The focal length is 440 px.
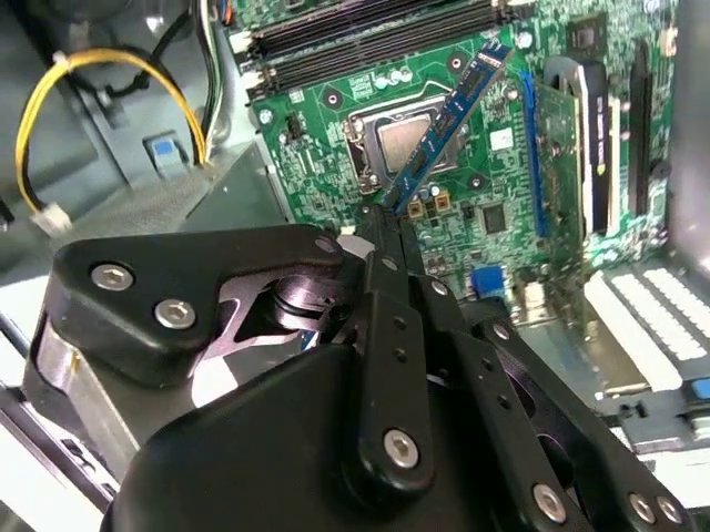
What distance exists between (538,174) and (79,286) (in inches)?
10.40

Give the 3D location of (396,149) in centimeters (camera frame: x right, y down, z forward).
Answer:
(2.7, -7.1, 27.5)

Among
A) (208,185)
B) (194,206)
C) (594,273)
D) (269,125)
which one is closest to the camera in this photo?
(194,206)

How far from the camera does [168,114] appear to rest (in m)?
0.29

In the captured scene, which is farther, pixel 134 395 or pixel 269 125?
pixel 269 125

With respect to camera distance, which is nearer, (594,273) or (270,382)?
(270,382)

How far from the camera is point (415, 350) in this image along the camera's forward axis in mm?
89

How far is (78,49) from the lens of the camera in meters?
0.27

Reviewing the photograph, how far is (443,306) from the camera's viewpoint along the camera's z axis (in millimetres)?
122

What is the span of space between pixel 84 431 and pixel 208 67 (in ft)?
0.76

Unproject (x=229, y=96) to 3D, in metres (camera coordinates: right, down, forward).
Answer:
(-0.079, -0.105, 0.278)

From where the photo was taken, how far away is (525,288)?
30.6 cm

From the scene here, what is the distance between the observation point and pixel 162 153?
299 millimetres

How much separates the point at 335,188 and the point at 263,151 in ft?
0.18

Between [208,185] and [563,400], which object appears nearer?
[563,400]

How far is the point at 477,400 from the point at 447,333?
23 millimetres

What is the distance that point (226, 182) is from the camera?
23.2cm

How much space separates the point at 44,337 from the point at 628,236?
0.34m

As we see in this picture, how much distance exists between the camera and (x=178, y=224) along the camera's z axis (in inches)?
7.06

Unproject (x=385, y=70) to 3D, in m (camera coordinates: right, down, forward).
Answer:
(0.019, -0.113, 0.258)

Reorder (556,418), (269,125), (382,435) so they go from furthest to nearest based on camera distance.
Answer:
(269,125) → (556,418) → (382,435)

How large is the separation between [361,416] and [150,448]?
0.03m

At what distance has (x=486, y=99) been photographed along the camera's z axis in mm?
263
